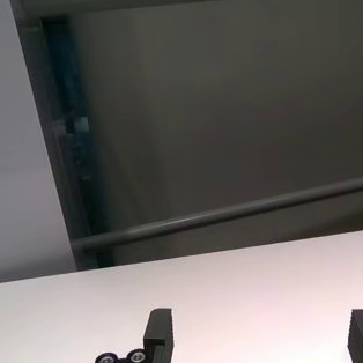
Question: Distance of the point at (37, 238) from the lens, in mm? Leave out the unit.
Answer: 518

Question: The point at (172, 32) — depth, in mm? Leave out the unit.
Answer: 832

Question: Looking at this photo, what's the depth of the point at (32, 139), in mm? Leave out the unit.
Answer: 491

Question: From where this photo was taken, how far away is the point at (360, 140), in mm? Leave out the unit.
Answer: 930

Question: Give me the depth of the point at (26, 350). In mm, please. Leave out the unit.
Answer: 377

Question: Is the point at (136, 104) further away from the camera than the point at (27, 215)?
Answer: Yes.

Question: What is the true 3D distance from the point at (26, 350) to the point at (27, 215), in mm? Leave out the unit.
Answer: 171

